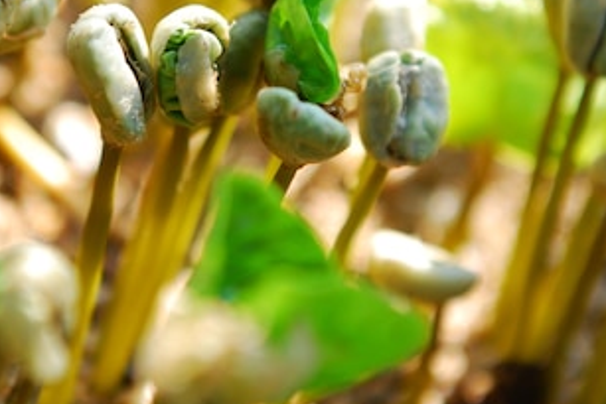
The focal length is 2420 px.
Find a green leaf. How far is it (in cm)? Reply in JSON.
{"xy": [301, 288], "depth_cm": 17.6}
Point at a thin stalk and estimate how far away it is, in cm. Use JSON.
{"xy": [87, 284], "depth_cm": 22.8}
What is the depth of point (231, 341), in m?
0.17
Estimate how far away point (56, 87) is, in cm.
29.2
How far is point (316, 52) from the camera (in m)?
0.20
